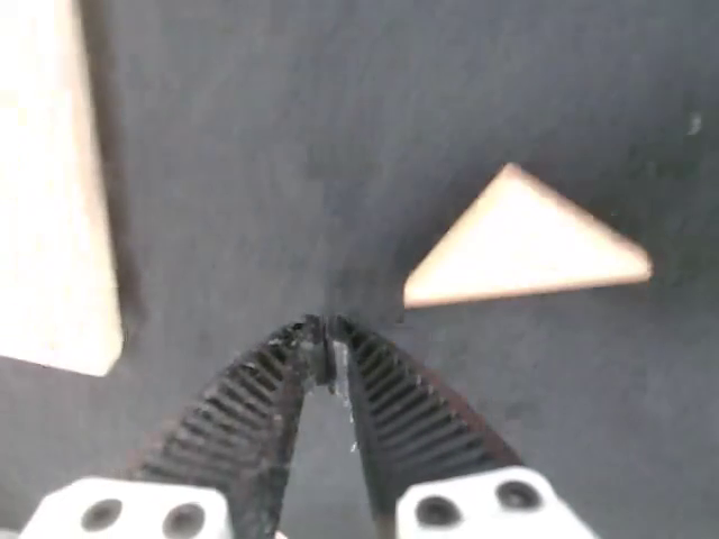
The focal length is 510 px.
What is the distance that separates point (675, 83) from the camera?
0.090 m

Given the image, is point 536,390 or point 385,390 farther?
point 536,390

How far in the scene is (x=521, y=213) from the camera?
10.5 centimetres

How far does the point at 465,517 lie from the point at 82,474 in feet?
0.523

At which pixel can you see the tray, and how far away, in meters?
(56,201), 0.111 meters

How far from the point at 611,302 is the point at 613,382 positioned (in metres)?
0.027

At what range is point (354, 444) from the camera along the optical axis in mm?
156

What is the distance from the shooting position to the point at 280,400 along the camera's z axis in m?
0.099

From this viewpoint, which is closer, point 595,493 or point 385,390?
point 385,390

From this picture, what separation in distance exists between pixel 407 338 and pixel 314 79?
0.067m

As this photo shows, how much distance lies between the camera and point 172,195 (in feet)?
0.368

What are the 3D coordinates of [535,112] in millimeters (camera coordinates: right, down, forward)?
(34, -28, 95)

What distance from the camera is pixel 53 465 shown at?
7.05 inches

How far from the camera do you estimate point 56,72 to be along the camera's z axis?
0.313ft

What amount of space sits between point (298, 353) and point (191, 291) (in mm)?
34

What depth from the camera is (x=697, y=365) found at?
0.126 meters

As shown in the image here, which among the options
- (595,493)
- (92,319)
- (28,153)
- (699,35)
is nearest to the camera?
(699,35)

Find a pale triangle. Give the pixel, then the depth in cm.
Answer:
[521,243], 10.8 cm

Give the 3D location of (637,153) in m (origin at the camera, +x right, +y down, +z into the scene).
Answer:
(0.054, -0.021, 0.098)
